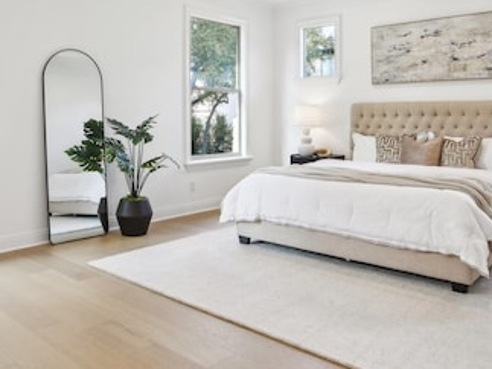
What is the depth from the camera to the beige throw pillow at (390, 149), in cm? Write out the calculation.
Edge pixels: (389, 134), (389, 163)
Physical size parallel to the image plane ≈ 30.7 cm
Apparent size = 163 − 134 = 29 px
Focal length ≈ 490 px
Depth = focal length × physical size ÷ apparent size = 490 × 30.7 ÷ 29 = 518.7 cm
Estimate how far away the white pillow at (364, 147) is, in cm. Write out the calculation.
Edge pixels: (364, 134), (364, 162)
Physical size parallel to the image plane ≈ 32.0 cm
Apparent size = 162 − 134 = 28 px
Depth = focal length × physical size ÷ apparent size = 490 × 32.0 ÷ 28 = 560.0 cm
